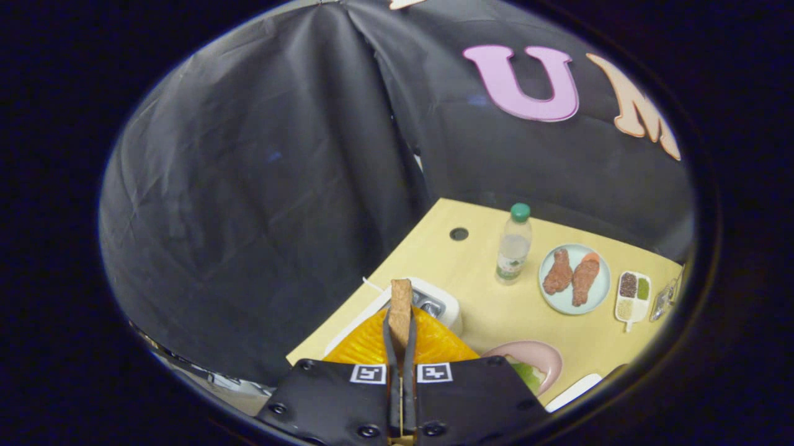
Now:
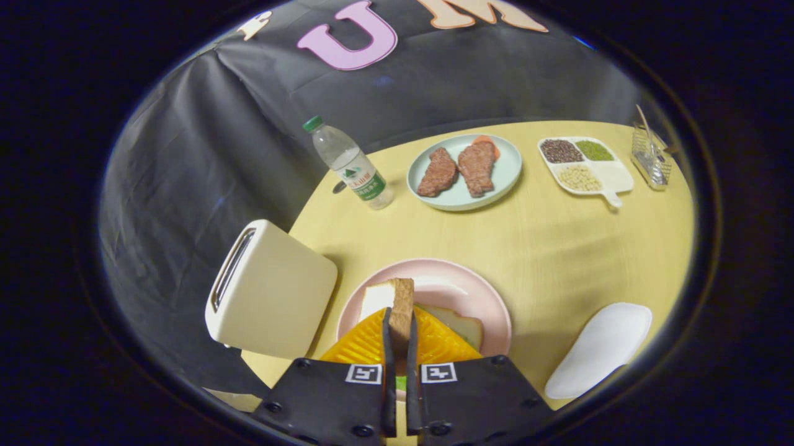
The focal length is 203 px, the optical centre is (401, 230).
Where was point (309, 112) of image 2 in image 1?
[447, 135]
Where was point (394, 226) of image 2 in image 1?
[515, 307]
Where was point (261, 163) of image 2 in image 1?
[373, 164]
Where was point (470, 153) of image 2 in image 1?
[584, 269]
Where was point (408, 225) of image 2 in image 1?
[526, 311]
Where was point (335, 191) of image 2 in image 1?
[453, 235]
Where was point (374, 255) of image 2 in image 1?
[494, 326]
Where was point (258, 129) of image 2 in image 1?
[383, 125]
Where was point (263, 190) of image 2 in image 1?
[363, 193]
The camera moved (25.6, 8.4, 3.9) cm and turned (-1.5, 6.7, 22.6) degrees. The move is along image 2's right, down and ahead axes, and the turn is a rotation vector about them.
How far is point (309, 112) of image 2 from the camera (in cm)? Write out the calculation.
Match in image 1: (447, 135)
Lens distortion: too large to triangulate
Estimated depth: about 52.8 cm
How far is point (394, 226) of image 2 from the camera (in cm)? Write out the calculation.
Match in image 1: (515, 307)
Lens distortion: too large to triangulate
Estimated depth: about 33.7 cm
